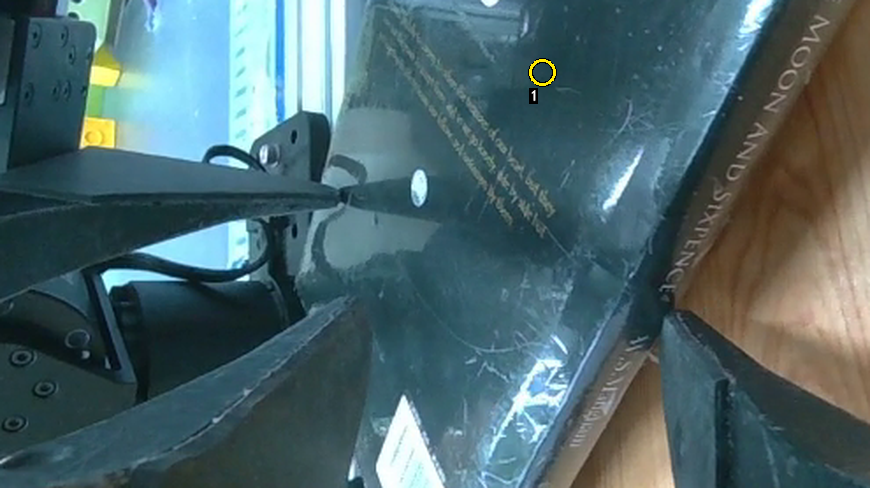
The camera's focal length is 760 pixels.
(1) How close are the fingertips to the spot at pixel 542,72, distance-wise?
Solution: Something like 5.1 cm.
